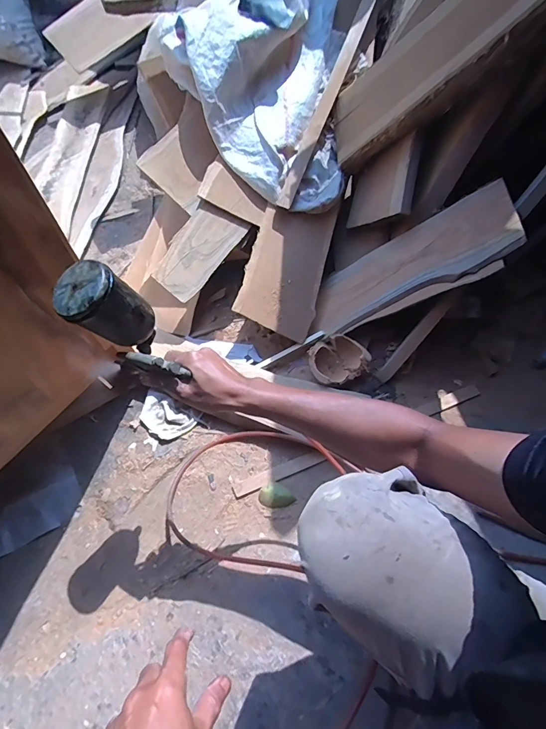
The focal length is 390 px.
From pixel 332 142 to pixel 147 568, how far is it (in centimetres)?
104.1

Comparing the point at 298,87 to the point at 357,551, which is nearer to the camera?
the point at 357,551

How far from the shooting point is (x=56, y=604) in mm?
701

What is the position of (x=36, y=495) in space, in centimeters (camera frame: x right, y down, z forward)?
(-49.3, 27.4, 80.5)

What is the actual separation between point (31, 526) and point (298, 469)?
0.549 m

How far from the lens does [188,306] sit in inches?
38.69

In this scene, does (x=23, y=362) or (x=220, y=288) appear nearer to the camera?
(x=23, y=362)

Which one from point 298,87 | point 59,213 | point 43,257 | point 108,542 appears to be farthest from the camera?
point 59,213

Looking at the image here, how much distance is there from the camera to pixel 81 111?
4.154 feet

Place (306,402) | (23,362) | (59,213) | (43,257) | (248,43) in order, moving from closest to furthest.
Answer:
(306,402) → (43,257) → (23,362) → (248,43) → (59,213)

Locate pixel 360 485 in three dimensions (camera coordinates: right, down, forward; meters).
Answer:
(0.084, 0.115, 0.368)

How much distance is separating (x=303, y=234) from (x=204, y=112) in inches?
13.46

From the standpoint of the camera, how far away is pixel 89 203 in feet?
3.730

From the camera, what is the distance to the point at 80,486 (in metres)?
0.822

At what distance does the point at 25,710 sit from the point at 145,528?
11.90 inches

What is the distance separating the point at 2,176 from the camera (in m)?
0.445

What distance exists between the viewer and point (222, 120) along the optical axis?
2.869 feet

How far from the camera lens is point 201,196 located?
0.882 metres

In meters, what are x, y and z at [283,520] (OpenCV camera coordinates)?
(0.022, 0.313, 0.774)

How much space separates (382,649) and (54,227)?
0.631m

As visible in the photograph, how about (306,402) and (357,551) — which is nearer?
(357,551)

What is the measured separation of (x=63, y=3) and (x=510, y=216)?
1701 mm

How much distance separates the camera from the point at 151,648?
0.649 meters
